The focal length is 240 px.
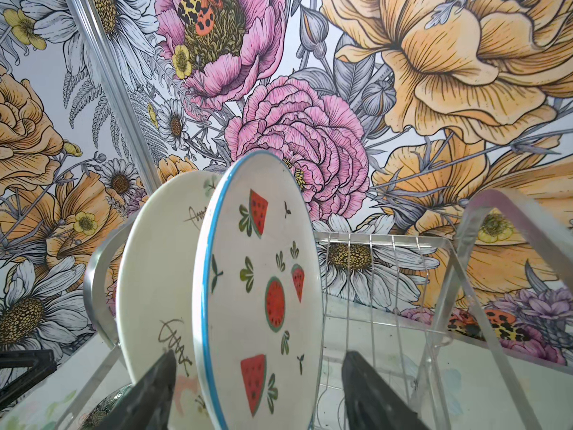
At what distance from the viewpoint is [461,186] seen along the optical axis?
432 millimetres

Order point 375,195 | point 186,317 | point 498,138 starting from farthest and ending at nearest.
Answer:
point 375,195
point 498,138
point 186,317

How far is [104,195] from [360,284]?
74.3cm

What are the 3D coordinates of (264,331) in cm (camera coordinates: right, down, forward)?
(-1.7, 7.9, 16.9)

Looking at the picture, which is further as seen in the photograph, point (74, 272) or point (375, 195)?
point (74, 272)

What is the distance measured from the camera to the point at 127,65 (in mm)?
614

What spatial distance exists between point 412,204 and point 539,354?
0.369 m

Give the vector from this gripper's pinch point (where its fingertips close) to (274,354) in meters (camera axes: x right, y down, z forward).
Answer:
(0.002, 0.043, 0.087)

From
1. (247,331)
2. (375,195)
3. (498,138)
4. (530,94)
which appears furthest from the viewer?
(375,195)

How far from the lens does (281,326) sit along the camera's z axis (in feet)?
0.651

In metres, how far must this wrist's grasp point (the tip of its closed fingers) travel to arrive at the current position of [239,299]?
0.057

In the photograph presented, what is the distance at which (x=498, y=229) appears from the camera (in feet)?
1.437

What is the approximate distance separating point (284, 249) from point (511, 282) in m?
0.465

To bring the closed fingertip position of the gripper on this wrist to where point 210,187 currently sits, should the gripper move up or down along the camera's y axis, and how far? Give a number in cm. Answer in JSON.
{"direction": "up", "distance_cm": 7.8}

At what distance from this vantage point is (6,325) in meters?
0.474

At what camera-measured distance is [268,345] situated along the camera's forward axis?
17.1 centimetres

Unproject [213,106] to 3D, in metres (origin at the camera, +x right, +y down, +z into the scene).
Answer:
(-0.174, -0.236, 0.562)

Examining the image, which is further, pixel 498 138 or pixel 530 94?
pixel 498 138

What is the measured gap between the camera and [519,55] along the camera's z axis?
346 mm

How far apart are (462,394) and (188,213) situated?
550 millimetres

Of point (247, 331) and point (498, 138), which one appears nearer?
point (247, 331)

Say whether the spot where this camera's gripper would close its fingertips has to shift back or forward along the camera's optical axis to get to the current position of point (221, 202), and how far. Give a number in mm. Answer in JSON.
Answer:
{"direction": "forward", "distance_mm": 36}

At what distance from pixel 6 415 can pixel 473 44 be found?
1.058 m

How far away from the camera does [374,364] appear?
49.5 cm

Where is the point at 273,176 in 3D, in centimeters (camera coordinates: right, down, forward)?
(-1.3, -3.1, 21.2)

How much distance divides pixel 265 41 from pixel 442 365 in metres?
0.662

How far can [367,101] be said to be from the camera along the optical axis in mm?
432
